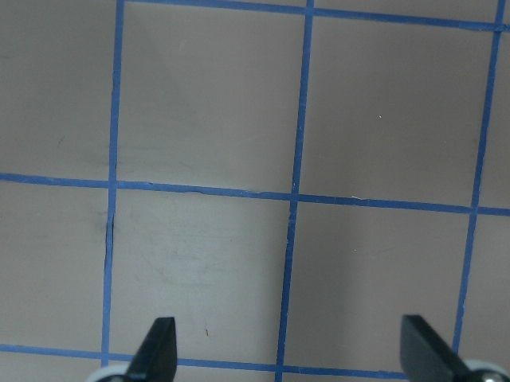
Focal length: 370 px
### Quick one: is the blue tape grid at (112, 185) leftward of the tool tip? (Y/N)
Y

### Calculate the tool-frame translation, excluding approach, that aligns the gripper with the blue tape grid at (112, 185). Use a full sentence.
Aligning the claw with the blue tape grid at (112, 185) in gripper coordinates takes 20.3 cm left and 3.2 cm up.

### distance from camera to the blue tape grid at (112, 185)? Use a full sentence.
The camera is separated from the blue tape grid at (112, 185) by 48.6 cm.

